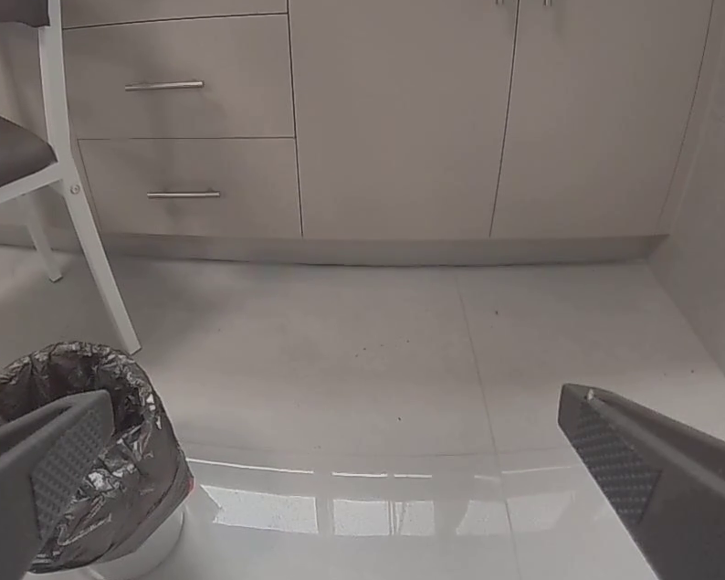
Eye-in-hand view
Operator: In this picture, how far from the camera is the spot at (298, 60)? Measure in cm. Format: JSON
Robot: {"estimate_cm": 71.2}
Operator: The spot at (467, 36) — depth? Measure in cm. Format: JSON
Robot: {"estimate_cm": 68.2}
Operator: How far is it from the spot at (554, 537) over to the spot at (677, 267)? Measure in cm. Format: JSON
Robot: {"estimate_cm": 64.1}
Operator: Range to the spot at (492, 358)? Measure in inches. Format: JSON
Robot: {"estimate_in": 34.3}
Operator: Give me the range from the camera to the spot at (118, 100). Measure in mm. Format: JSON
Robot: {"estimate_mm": 753}
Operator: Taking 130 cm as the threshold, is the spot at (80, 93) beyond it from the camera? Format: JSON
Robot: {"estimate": false}
